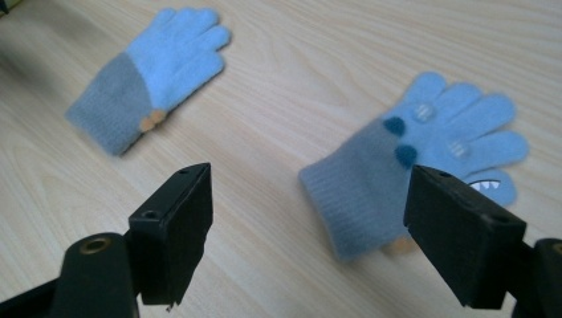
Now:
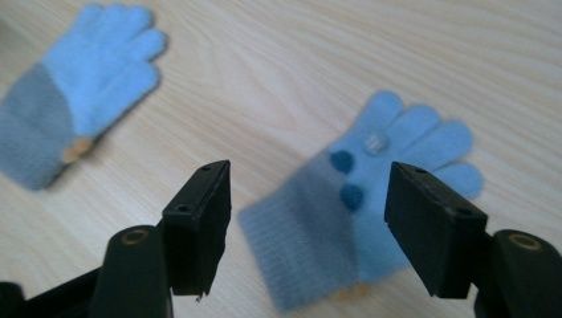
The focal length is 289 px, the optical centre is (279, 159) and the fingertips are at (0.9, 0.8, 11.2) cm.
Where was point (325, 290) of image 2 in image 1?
[385, 238]
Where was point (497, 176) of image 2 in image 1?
[541, 143]
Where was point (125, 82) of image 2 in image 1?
[195, 67]
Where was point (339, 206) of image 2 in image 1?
[395, 163]
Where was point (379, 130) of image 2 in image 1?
[427, 102]
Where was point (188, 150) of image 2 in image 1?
[250, 123]
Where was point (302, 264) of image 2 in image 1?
[363, 213]
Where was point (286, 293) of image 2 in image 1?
[349, 239]
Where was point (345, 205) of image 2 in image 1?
[400, 162]
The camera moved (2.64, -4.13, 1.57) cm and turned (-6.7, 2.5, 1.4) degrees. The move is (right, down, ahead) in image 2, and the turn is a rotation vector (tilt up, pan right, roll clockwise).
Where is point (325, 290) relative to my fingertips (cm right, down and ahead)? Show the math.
Same point in image 1: (385, 238)
Lens distortion: small
Corrected for the turn = (385, 238) rotated by (6.7, -2.5, -1.4) degrees = (370, 199)
Parallax in y = 199 − 290 = -91 px
Pixels from centre = 199 − 159 = 40 px
Depth = (focal length × move down − pixels from centre × move ahead) ÷ parallax = (289 × (-4.13) − 40 × 1.57) ÷ (-91) = (-1193.57 − 62.8) ÷ (-91) = -1256.37 ÷ (-91) = 13.8 cm
Right of the camera = (x − centre x) × depth ÷ focal length = (325 − 279) × 13.8 ÷ 289 = 2.2 cm
Down from the camera = (y − centre y) × depth ÷ focal length = (290 − 159) × 13.8 ÷ 289 = 6.3 cm
From the fingertips = (right, down, depth) − fingertips = (2.2, 6.3, 13.8) − (0.9, 0.8, 11.2) = (1.3, 5.5, 2.6) cm
Between the fingers? no
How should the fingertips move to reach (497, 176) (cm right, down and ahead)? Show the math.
Same point in image 1: (541, 143)
Lens distortion: small
Corrected for the turn = (541, 143) rotated by (6.7, -2.5, -1.4) degrees = (522, 104)
Parallax in y = 104 − 176 = -72 px
Pixels from centre = 104 − 159 = -55 px
Depth = (focal length × move down − pixels from centre × move ahead) ÷ parallax = (289 × (-4.13) − (-55) × 1.57) ÷ (-72) = (-1193.57 − (-86.35)) ÷ (-72) = -1107.22 ÷ (-72) = 15.4 cm
Right of the camera ≈ 11.8 cm
Down from the camera ≈ 0.9 cm
From the fingertips = (right, down, depth) − fingertips = (11.8, 0.9, 15.4) − (0.9, 0.8, 11.2) = (10.9, 0.1, 4.2) cm
Between the fingers? no
